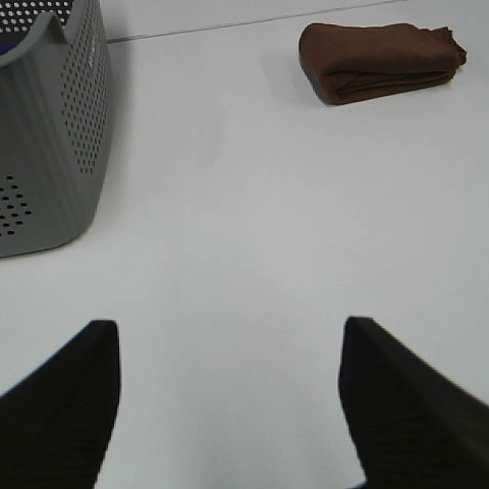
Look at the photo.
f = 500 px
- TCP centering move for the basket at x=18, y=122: 14cm to the left; 1cm up
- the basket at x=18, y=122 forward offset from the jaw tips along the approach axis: 25cm
